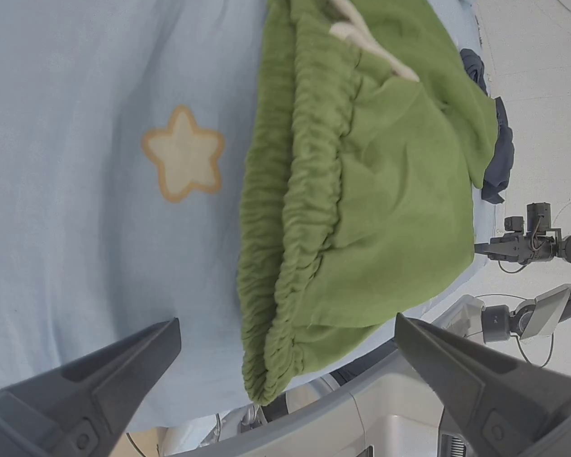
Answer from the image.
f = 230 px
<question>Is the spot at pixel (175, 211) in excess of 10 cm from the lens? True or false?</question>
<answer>false</answer>
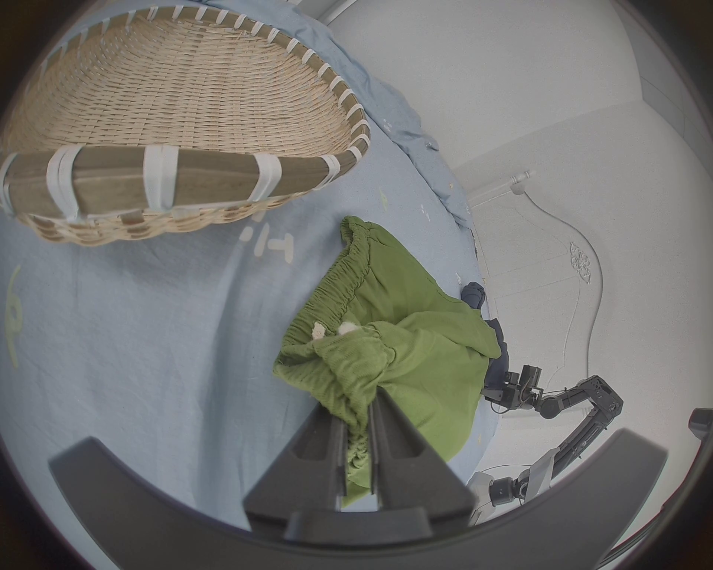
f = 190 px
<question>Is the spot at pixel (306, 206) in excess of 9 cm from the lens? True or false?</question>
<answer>true</answer>
